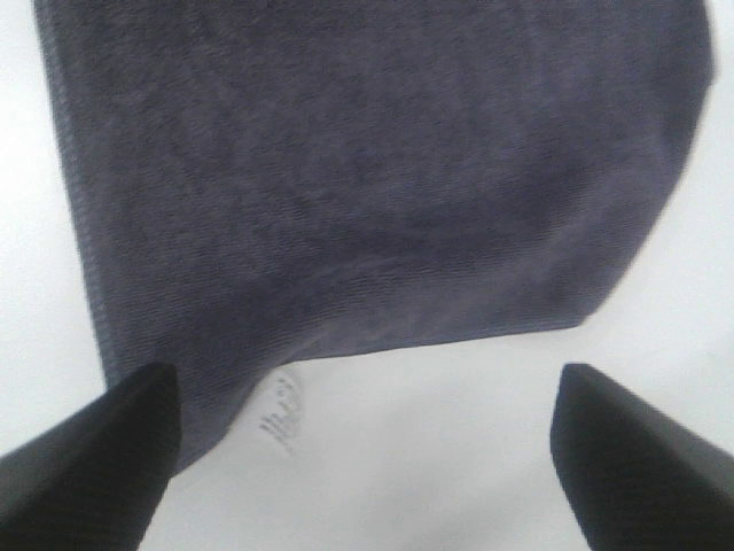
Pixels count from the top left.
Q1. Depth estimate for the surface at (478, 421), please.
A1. About 10.4 in from the camera.

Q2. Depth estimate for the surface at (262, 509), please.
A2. About 8.8 in from the camera.

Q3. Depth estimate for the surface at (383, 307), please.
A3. About 9.5 in from the camera.

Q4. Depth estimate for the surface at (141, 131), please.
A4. About 8.0 in from the camera.

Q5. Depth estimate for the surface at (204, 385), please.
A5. About 8.3 in from the camera.

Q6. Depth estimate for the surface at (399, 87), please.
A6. About 9.5 in from the camera.

